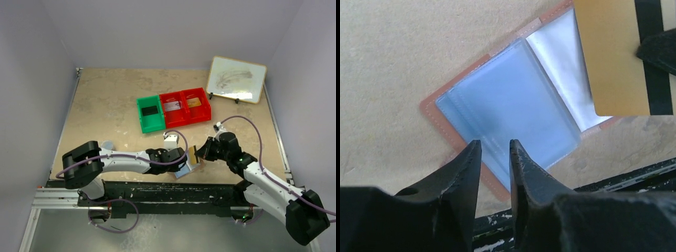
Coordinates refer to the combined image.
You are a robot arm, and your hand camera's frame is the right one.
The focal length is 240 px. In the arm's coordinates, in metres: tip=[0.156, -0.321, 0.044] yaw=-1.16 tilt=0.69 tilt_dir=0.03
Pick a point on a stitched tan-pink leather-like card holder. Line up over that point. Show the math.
Stitched tan-pink leather-like card holder: pixel (511, 117)
Where the gripper would land: (485, 132)
Offset right in the image: about 0.018 m
Offset up in the image: about 0.009 m
Image right, in the arm's axes = (cos(yaw), sin(yaw)) = (cos(-1.16), sin(-1.16)) = (0.399, -0.917)
Image up, in the arm's axes = (-sin(yaw), cos(yaw)) = (0.917, 0.399)
Move = offset right * image right + offset up * image up = 0.018 * (0.399, -0.917) + 0.009 * (0.917, 0.399) = (0.015, -0.013) m
New position = tip + move = (0.156, -0.321) + (0.015, -0.013) = (0.171, -0.334) m
Distance to move = sqrt(0.015^2 + (-0.013)^2) = 0.01985 m
Lined up before moving (within 0.02 m)? 0.01985 < 0.02, so yes
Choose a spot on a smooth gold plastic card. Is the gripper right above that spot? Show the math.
Smooth gold plastic card: pixel (614, 58)
Where the gripper would land: (485, 132)
Offset right in the image: about 0.077 m
Offset up in the image: about 0.052 m
Image right, in the arm's axes = (cos(yaw), sin(yaw)) = (cos(-1.16), sin(-1.16)) = (0.399, -0.917)
Image up, in the arm's axes = (-sin(yaw), cos(yaw)) = (0.917, 0.399)
Move = offset right * image right + offset up * image up = 0.077 * (0.399, -0.917) + 0.052 * (0.917, 0.399) = (0.078, -0.050) m
New position = tip + move = (0.156, -0.321) + (0.078, -0.050) = (0.234, -0.371) m
Distance to move = sqrt(0.078^2 + (-0.050)^2) = 0.093 m
Lined up (within 0.02 m)? 0.093 >= 0.02, so no
